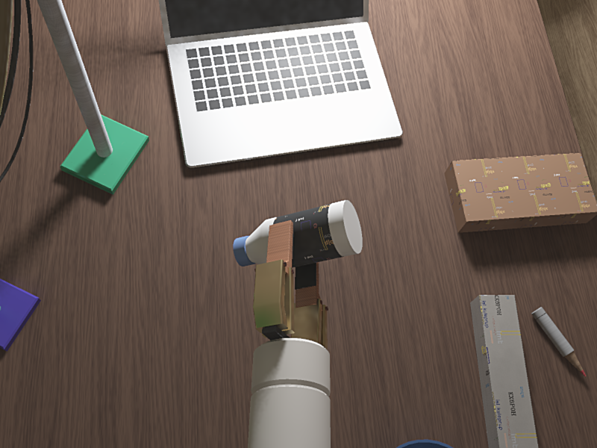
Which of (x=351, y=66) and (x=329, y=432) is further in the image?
(x=351, y=66)

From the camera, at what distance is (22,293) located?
809mm

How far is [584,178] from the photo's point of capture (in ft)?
3.02

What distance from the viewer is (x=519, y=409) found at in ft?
2.57

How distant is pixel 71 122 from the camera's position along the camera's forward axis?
3.043ft

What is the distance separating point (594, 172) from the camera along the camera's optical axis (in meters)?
1.85

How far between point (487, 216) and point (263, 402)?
47.5cm

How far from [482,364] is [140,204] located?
496mm

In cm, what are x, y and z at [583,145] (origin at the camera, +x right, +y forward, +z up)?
(82.7, 188.6, 22.6)

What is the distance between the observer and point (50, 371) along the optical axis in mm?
789

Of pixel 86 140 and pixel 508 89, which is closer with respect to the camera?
pixel 86 140

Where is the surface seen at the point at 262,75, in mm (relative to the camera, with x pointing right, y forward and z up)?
(-54, 972, 221)

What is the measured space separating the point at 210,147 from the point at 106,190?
0.15m

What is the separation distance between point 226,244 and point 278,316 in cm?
33.5

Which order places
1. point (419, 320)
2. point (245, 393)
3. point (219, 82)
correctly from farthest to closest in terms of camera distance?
point (219, 82) > point (419, 320) > point (245, 393)

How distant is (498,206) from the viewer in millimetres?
889

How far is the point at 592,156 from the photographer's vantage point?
1.87 m
